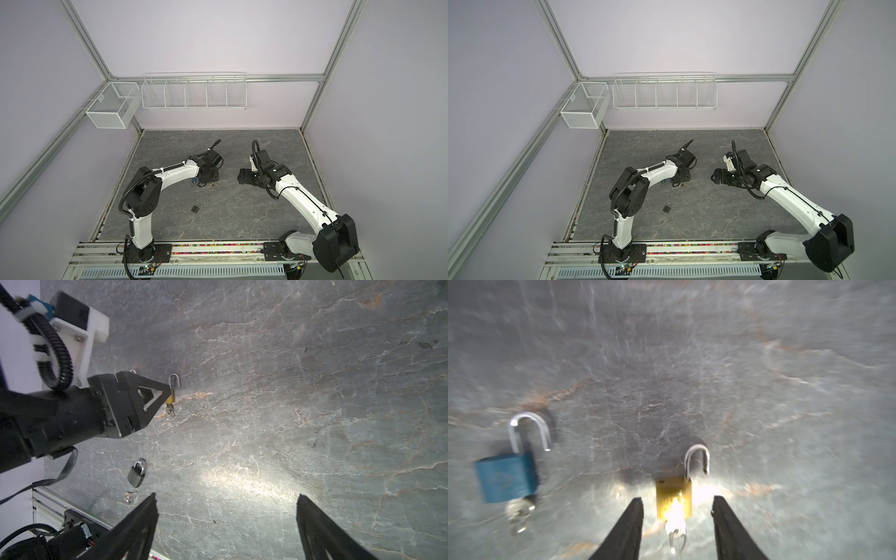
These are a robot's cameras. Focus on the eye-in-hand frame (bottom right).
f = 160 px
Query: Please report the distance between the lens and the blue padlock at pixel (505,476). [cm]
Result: 9.2 centimetres.
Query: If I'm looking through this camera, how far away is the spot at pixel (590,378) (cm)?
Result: 9.8 centimetres.
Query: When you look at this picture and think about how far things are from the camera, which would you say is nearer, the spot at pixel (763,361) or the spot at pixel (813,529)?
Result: The spot at pixel (763,361).
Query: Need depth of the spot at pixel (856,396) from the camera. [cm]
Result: 12.4 centimetres.
